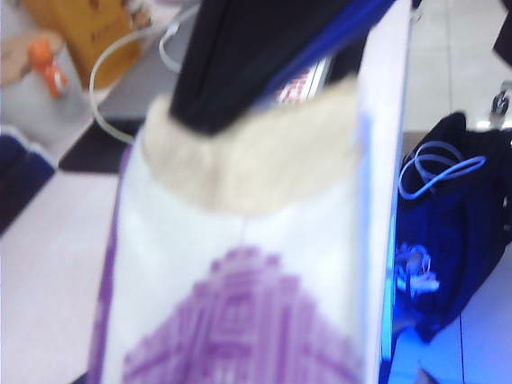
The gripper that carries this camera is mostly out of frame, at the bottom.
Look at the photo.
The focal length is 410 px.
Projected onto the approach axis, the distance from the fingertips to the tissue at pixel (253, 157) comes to 0.005 m.
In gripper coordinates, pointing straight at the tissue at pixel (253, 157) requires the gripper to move up.
